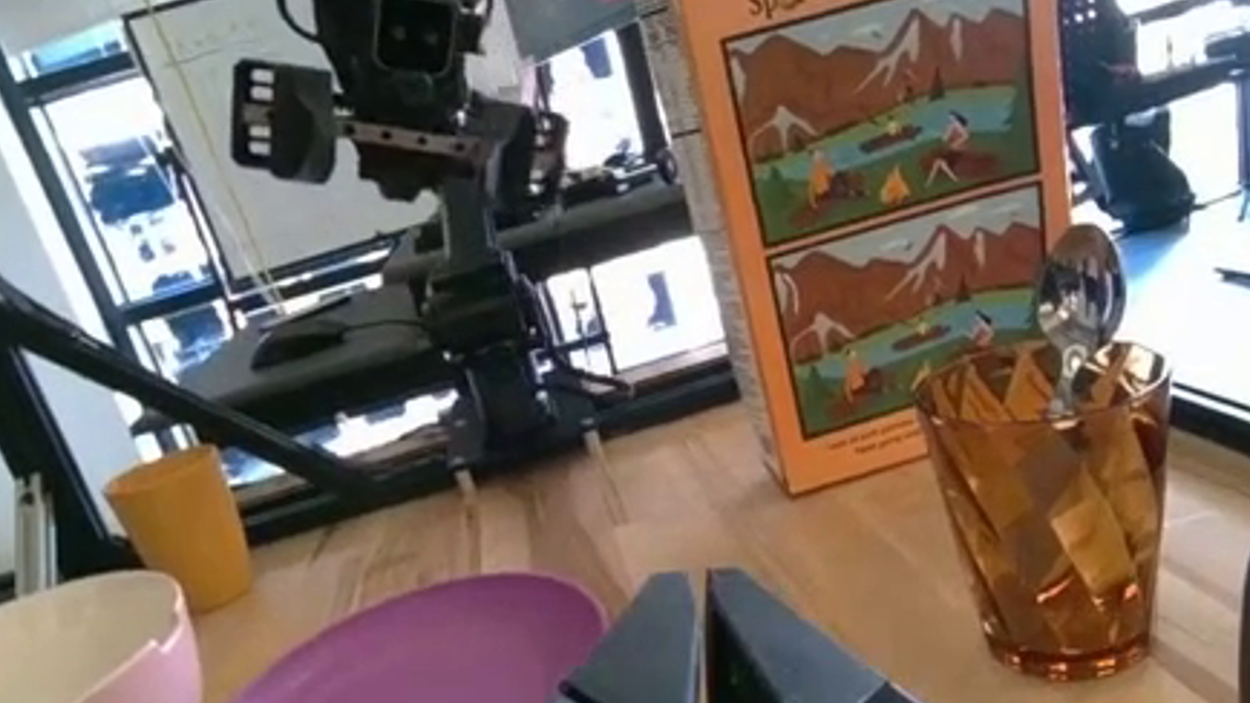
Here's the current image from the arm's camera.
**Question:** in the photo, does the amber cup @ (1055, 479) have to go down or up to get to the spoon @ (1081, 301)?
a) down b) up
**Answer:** b

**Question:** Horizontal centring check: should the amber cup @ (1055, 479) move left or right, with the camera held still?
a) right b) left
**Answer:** b

